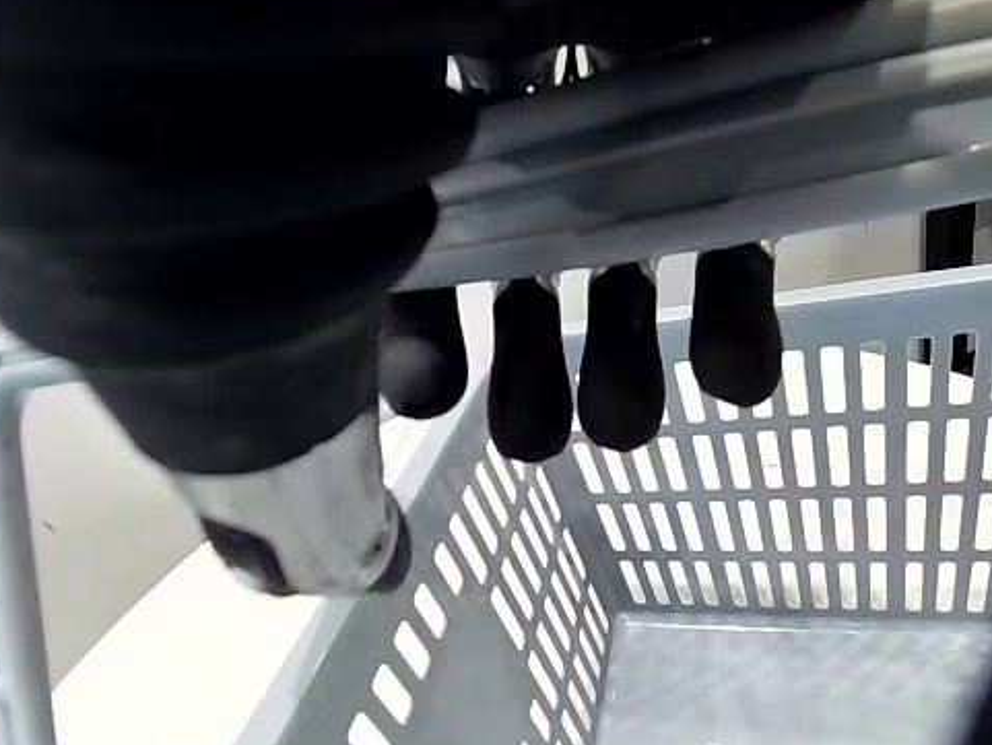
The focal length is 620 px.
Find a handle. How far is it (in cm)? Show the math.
Pixel: (797, 77)
Edges: (779, 41), (816, 227)
Size in pixels = sqrt((816 - 779)**2 + (227 - 41)**2) = 190 px
Actual size ~ 2.6 cm
Depth = focal length * actual size / size in pixels = 620 * 2.6 / 190 = 8.5 cm
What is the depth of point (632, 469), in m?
0.309
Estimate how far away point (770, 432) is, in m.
0.311
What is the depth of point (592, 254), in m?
0.091
